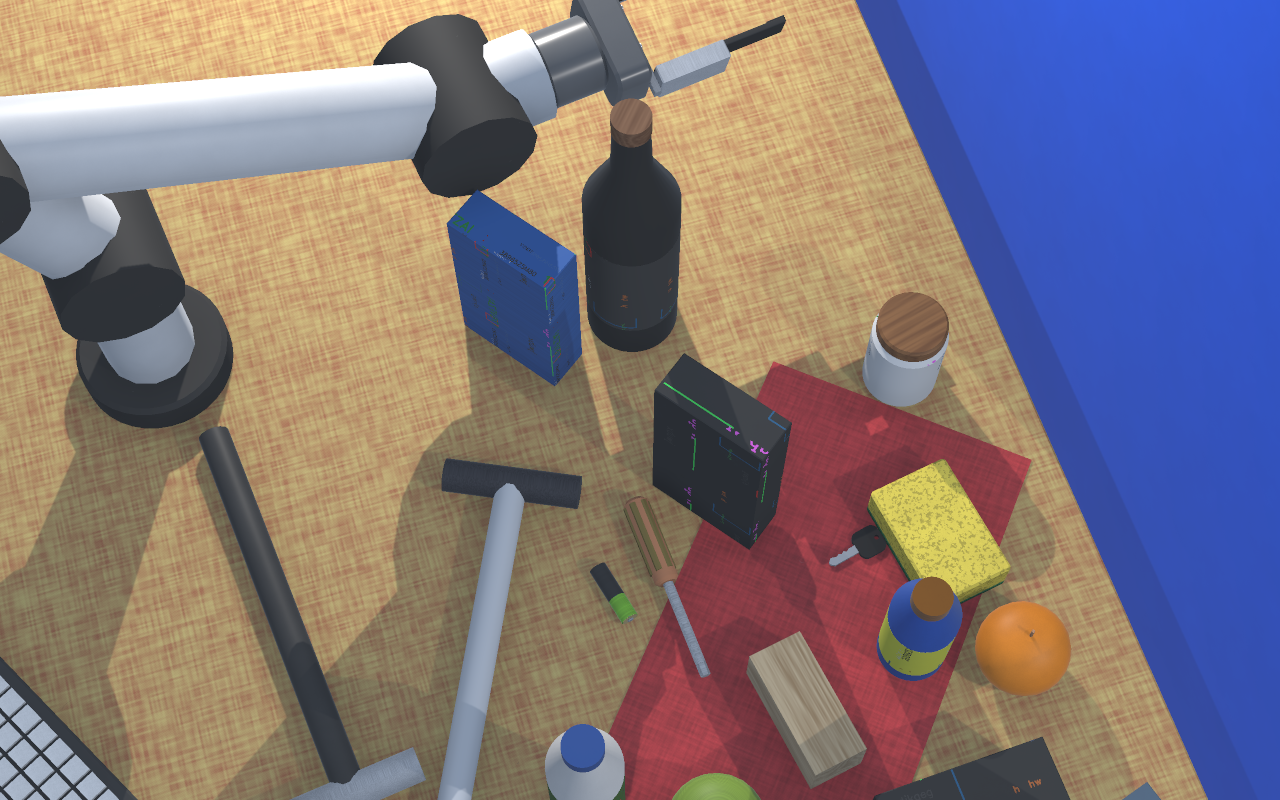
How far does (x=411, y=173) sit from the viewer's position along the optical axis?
1.70m

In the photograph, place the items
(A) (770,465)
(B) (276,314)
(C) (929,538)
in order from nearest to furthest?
(A) (770,465) < (C) (929,538) < (B) (276,314)

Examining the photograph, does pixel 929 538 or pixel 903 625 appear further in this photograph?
pixel 929 538

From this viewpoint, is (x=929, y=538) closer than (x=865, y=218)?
Yes

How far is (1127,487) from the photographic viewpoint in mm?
1946

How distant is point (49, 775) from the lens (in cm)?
146.0

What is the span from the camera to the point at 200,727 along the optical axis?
4.889 feet

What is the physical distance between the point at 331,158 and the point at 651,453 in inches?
14.49

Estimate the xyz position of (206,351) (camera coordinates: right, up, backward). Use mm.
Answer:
(-354, 40, -1584)

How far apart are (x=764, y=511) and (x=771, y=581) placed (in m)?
0.07

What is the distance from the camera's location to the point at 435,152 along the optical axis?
1.43 meters

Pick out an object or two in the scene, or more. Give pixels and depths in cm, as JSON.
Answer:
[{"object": "jar", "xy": [906, 349], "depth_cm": 151.4}]

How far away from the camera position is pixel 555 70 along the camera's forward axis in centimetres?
146.5

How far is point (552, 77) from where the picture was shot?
4.809 feet

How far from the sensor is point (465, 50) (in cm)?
145.0

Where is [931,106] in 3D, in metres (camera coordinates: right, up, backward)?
(0.332, 0.335, -2.211)

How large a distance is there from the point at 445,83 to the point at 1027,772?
0.66m

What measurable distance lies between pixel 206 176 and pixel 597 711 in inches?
19.68
